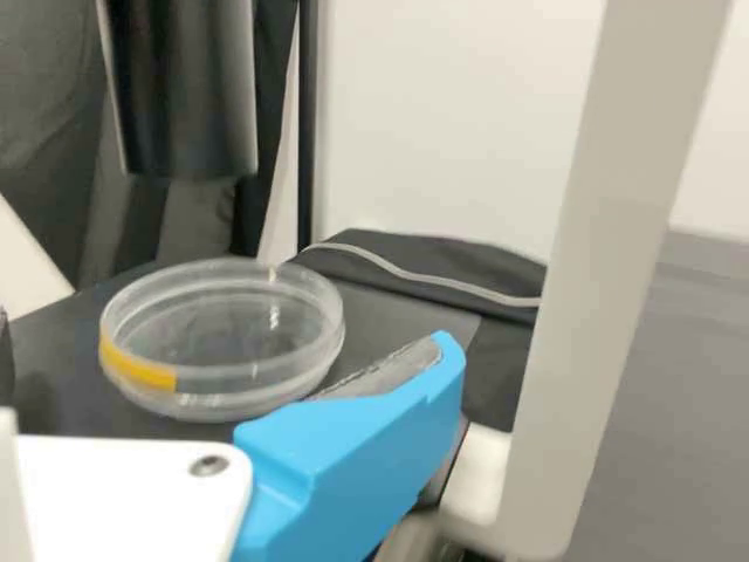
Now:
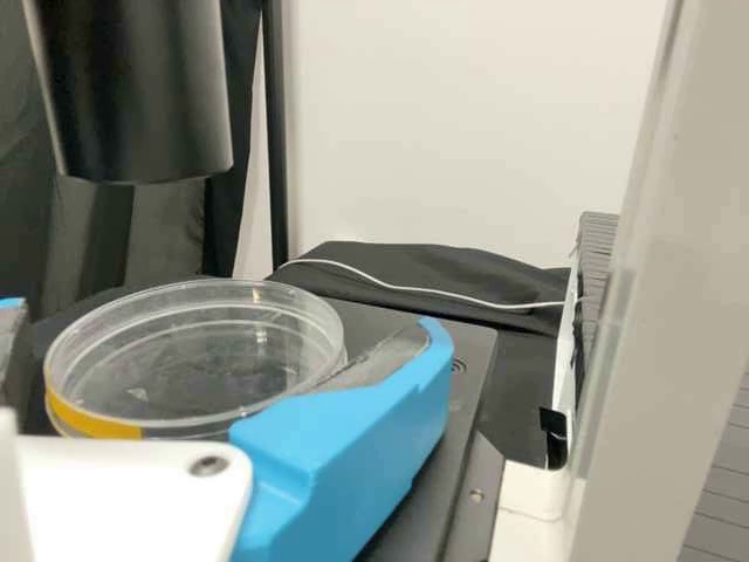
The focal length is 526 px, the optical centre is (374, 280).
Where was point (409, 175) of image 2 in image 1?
[432, 167]
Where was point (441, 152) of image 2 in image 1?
[465, 146]
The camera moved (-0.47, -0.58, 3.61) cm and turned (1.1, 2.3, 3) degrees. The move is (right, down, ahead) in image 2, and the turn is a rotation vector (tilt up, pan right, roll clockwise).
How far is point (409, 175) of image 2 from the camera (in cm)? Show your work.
Match in image 1: (432, 167)
Lens distortion: small
Corrected for the turn = (432, 167) rotated by (-1.1, -2.3, -3) degrees = (405, 176)
Shift in x = 405 - 409 = -4 px, too small to triangulate
Estimated depth ≈ 85.8 cm
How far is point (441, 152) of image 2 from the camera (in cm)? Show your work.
Match in image 1: (465, 146)
Lens distortion: small
Corrected for the turn = (465, 146) rotated by (-1.1, -2.3, -3) degrees = (436, 153)
Shift in x = 436 - 441 = -5 px, too small to triangulate
Estimated depth ≈ 82.1 cm
